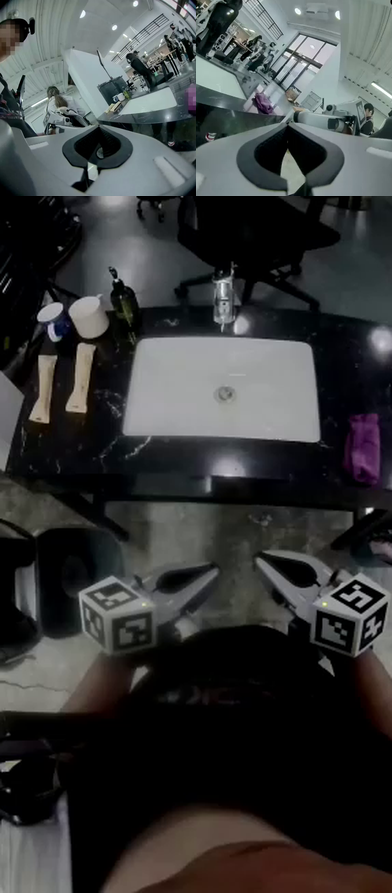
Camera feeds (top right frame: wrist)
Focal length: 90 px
Relative to the camera, is the surface at column 231, row 73 farther off than the surface at column 305, row 14?
[1] Yes
[2] No
2
Please compare the cloth at column 262, row 102 and the surface at column 257, row 74 and say which is nearer to the camera.
[1] the cloth at column 262, row 102
[2] the surface at column 257, row 74
1
By what amount is the surface at column 304, row 41 deeper than the surface at column 316, row 105?
[1] 0.65 meters
[2] 1.87 meters
[3] 1.10 meters
3
